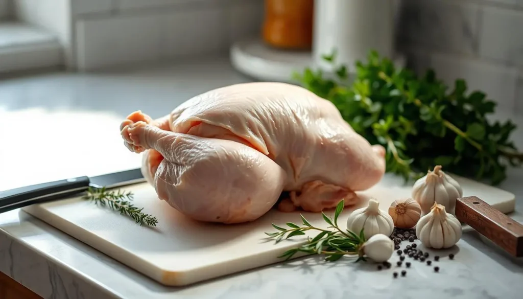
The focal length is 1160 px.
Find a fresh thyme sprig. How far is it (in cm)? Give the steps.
Position in the image: (324, 238)
Endpoints: (265, 233), (364, 242)
Size in pixels = √((364 − 265)² + (242 − 233)²) = 99 px
Physical size ≈ 10.3 cm
Distance = focal length × physical size / size in pixels = 1160 × 10.3 / 99 = 120.7 cm
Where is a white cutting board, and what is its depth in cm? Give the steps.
Position in the image: (206, 240)
Endpoints: (26, 211), (514, 208)
Size in pixels = √((514 − 26)² + (211 − 208)²) = 488 px
Physical size ≈ 51.0 cm
Distance = focal length × physical size / size in pixels = 1160 × 51.0 / 488 = 121.2 cm
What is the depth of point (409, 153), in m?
1.49
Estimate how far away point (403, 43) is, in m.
2.05
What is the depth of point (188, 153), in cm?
121.3
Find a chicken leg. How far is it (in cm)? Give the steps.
Position in the image: (206, 174)
Endpoints: (122, 134), (276, 202)
Size in pixels = √((276 − 122)² + (202 − 134)²) = 168 px
Physical size ≈ 17.6 cm
Distance = focal length × physical size / size in pixels = 1160 × 17.6 / 168 = 121.5 cm
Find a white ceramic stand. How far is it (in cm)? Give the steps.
Position in the image: (275, 61)
Endpoints: (231, 58), (404, 66)
Size in pixels = √((404 − 231)² + (66 − 58)²) = 173 px
Physical size ≈ 28.6 cm
Distance = focal length × physical size / size in pixels = 1160 × 28.6 / 173 = 191.8 cm
